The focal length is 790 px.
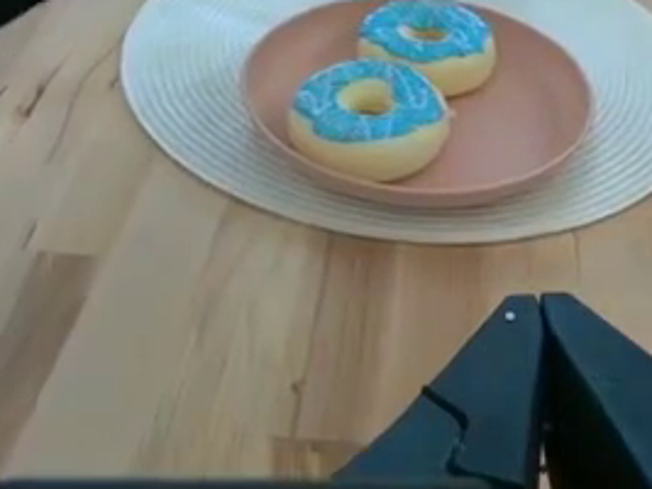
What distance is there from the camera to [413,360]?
0.335 m

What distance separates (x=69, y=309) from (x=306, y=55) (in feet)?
0.680

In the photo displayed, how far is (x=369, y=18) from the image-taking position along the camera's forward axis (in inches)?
18.64

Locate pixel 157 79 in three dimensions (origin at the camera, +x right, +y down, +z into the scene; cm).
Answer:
(-9.6, -9.7, 48.5)

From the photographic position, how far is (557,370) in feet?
0.272

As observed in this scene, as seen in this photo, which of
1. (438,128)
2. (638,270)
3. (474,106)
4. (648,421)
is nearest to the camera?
(648,421)

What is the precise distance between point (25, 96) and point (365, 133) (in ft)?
0.675

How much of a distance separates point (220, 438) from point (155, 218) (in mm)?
128

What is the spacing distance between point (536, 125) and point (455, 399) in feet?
1.264

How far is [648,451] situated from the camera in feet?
0.201

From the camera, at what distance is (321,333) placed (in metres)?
0.346

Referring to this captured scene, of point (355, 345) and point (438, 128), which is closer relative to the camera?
point (355, 345)

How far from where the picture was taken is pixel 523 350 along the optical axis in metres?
0.083

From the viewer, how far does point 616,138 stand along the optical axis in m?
0.441

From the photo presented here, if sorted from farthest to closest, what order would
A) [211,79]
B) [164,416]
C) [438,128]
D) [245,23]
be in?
[245,23], [211,79], [438,128], [164,416]

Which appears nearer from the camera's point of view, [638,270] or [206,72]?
[638,270]

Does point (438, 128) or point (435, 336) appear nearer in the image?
point (435, 336)

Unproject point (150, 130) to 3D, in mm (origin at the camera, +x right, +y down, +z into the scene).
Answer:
(-92, -62, 446)

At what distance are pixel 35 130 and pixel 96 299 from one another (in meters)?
0.134

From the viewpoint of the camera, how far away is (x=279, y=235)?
0.389 meters

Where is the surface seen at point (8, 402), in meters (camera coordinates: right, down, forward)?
(-0.116, 0.059, 0.328)

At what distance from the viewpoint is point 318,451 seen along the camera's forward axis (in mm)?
307

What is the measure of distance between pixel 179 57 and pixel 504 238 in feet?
0.782
